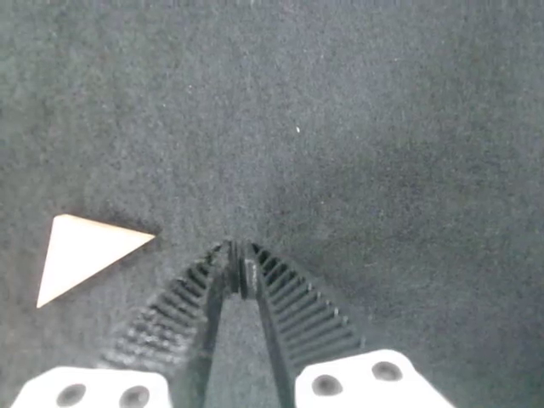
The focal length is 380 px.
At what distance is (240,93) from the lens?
0.144 metres

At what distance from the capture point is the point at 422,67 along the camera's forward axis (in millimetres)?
142

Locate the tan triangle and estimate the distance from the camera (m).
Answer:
(86, 250), 0.139 m

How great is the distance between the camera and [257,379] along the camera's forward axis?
0.483 feet

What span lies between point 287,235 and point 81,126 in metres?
0.088

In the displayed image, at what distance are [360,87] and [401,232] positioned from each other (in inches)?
2.20

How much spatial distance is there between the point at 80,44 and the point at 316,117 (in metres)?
0.092

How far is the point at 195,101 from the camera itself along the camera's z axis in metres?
0.144

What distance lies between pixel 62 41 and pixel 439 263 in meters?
0.163

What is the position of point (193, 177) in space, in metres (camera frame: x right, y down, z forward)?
(-0.028, -0.008, 0.145)

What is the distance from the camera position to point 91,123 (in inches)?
5.73

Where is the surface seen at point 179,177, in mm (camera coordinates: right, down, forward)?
(-33, -8, 145)

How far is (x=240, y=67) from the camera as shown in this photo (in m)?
0.143

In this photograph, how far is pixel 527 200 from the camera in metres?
0.142

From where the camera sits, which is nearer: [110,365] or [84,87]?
[110,365]

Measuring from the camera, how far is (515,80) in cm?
14.1

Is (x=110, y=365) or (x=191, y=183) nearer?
(x=110, y=365)
